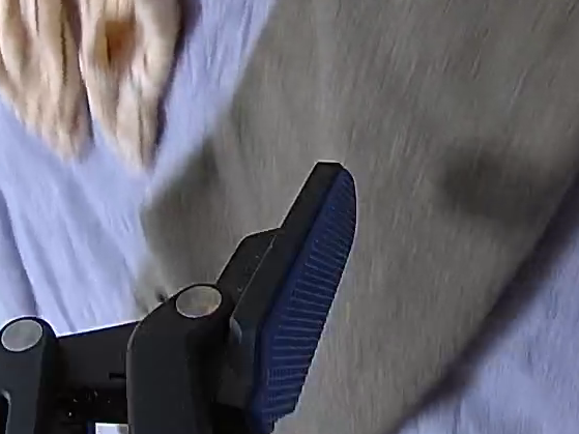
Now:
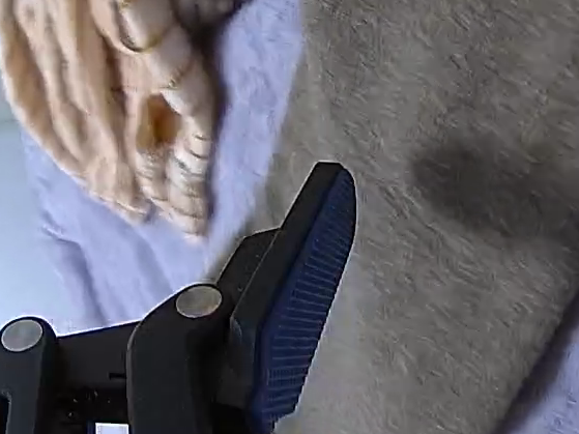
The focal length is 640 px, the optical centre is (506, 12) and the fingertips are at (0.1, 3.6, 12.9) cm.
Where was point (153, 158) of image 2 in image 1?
[106, 77]
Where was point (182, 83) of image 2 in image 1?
out of view
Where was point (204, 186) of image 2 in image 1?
[156, 108]
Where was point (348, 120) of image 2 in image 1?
[346, 16]
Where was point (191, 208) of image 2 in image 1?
[138, 132]
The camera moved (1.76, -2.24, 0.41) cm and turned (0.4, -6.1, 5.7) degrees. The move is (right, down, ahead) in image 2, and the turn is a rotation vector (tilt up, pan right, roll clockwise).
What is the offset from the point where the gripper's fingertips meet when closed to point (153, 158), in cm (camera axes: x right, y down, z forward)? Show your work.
Same point in image 1: (106, 77)
Lens distortion: too large to triangulate
Estimated depth ≈ 28.2 cm
Right of the camera ≈ -17.8 cm
Down from the camera ≈ 7.4 cm
Offset = (right, down, depth) - fingertips = (-17.8, 7.4, 28.2) - (0.1, 3.6, 12.9) = (-17.9, 3.8, 15.3) cm
Is that point where the fingertips would close? no
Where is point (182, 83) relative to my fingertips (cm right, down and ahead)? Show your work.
Same point in image 1: out of view, so can't triangulate
Estimated depth ≈ 24.6 cm
Right of the camera ≈ -13.8 cm
Down from the camera ≈ 3.0 cm
Offset = (right, down, depth) - fingertips = (-13.8, 3.0, 24.6) - (0.1, 3.6, 12.9) = (-13.9, -0.6, 11.7) cm
Is that point where the fingertips would close? no
